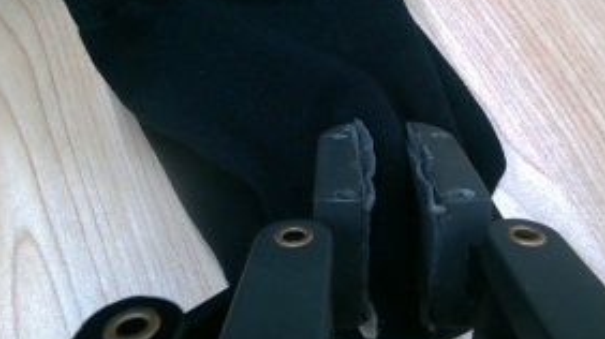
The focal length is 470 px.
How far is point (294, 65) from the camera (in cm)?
11.2
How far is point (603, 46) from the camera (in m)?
0.13
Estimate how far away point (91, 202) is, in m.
0.13
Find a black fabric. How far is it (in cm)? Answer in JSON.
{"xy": [258, 46], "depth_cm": 11.9}
